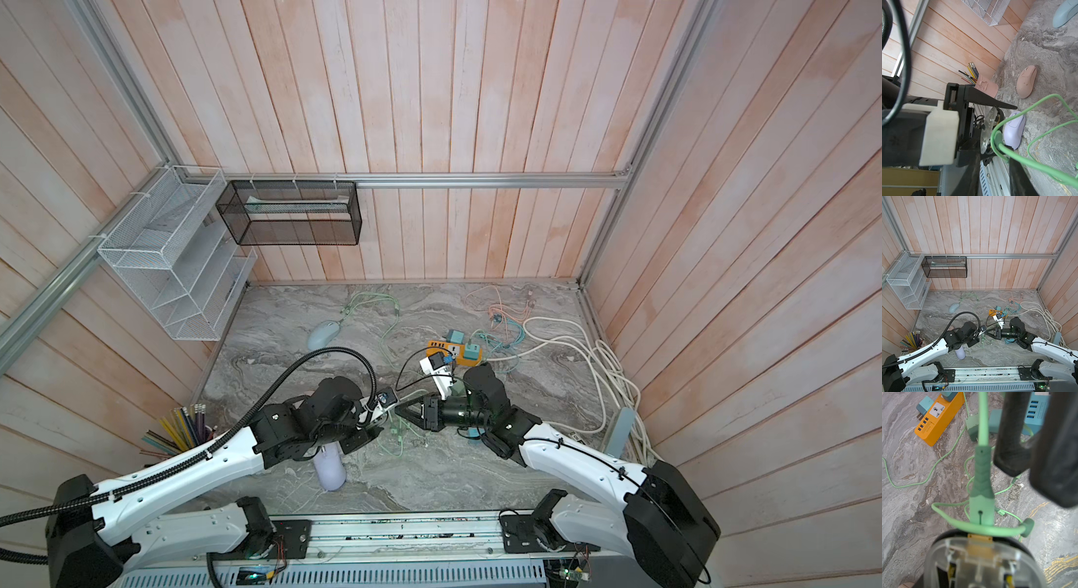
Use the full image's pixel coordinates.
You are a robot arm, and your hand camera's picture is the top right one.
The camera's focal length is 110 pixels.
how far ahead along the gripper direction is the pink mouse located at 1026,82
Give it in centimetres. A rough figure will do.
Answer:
27
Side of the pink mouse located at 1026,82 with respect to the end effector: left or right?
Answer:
right
